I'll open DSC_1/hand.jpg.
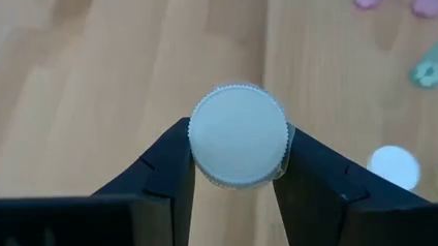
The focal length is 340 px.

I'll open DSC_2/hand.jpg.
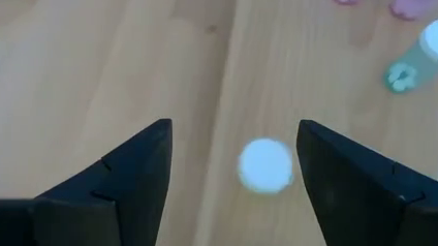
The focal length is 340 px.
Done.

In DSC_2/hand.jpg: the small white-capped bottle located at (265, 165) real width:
2.7 cm
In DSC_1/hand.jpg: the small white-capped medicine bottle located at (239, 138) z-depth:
9.0 cm
